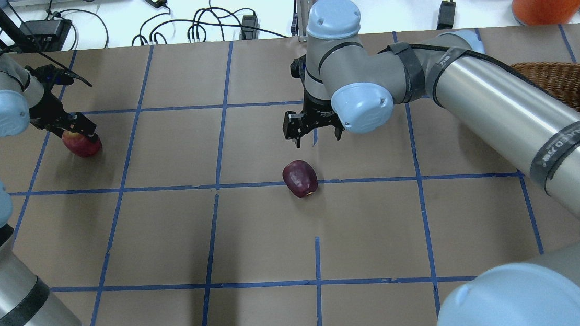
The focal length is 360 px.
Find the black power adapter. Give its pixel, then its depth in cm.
(51, 35), 122.5 cm
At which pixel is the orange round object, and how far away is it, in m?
(532, 12), 1.102 m
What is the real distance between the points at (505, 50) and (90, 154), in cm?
115.1
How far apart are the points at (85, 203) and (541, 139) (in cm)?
95.2
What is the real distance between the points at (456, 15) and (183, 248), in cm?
108.4
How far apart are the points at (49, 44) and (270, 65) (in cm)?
79.3
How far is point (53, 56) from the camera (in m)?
1.105
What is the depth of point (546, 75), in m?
0.921
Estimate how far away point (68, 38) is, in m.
1.238
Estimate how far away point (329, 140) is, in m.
0.930
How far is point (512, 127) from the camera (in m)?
0.373
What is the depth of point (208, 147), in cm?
94.4
